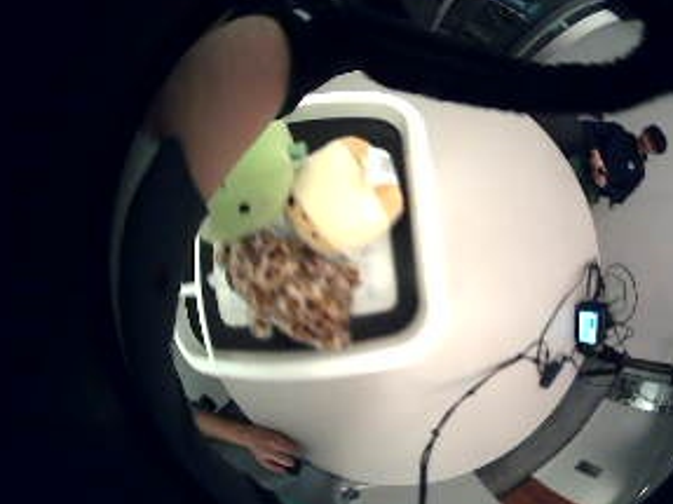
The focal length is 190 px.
Let me check the distance from the surface at [575, 181] to the surface at [444, 409]. In centimeters, please. Number only.
Answer:
76.2
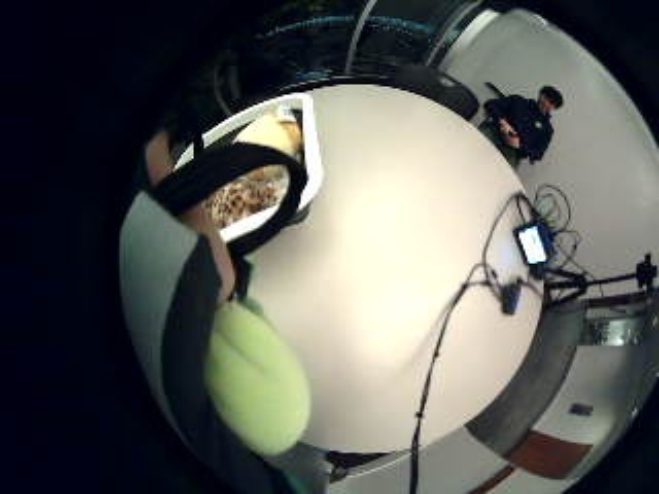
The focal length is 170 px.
Let me check the distance from the surface at [258, 206] to the surface at [250, 190]. In centimeters, please. Number only.
Answer:
3.4
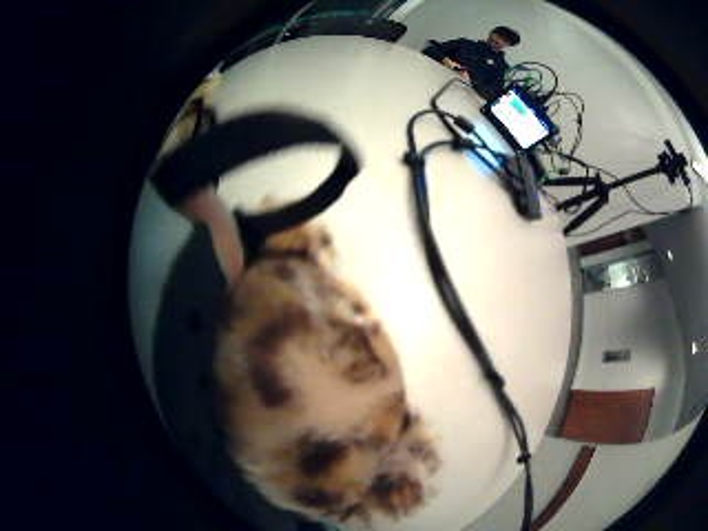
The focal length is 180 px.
Let me check the distance from the surface at [538, 326] to the surface at [521, 288]. In centimeters, please. Number only.
Answer:
6.7
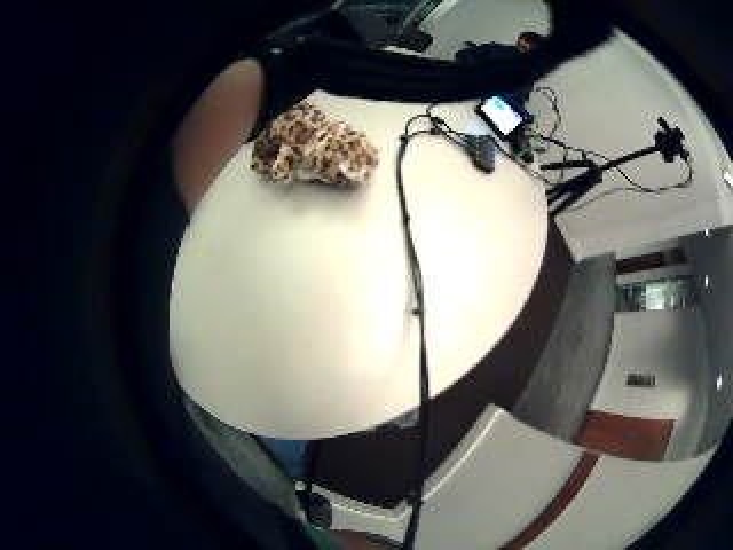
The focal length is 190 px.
Let me check the distance from the surface at [539, 315] to the surface at [406, 246]. In centimeters, please. Number only.
Answer:
214.6
